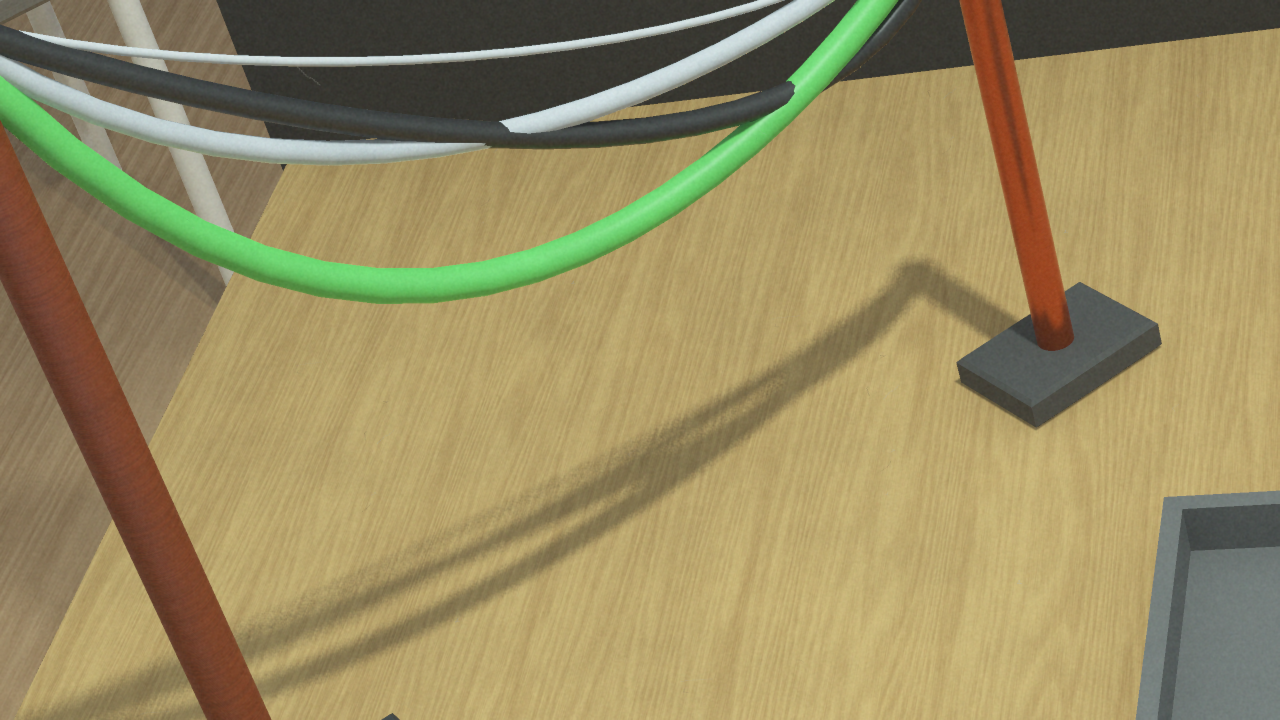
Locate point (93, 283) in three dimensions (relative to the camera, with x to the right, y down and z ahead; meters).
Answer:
(-0.584, -0.082, 3.189)

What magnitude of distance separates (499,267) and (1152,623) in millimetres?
275

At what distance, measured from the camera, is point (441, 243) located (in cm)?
149.7

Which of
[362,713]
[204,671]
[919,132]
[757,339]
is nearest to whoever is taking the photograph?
[204,671]

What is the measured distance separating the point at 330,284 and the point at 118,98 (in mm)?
2529

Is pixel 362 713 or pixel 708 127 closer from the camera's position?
pixel 708 127

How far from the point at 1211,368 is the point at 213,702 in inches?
17.60

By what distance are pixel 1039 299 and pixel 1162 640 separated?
0.20m

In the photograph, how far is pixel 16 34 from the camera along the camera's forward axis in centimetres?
95.6

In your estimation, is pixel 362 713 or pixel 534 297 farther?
pixel 534 297

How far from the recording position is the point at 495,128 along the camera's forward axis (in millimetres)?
1072

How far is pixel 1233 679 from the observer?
3.621 feet

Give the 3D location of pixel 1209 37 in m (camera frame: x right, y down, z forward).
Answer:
(0.280, -0.158, 1.466)

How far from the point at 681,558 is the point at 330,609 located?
0.512 feet

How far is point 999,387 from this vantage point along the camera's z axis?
1.26 m

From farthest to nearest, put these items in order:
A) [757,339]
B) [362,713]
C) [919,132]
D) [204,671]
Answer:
1. [919,132]
2. [757,339]
3. [362,713]
4. [204,671]

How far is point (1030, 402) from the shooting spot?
1.25 meters

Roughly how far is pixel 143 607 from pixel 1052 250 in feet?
1.40

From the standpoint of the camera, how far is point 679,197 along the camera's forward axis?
3.698 ft

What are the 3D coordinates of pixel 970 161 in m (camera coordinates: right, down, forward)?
(0.159, -0.095, 1.433)

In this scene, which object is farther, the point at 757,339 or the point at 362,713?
the point at 757,339

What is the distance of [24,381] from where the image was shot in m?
3.07

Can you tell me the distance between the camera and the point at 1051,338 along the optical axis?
4.158 ft
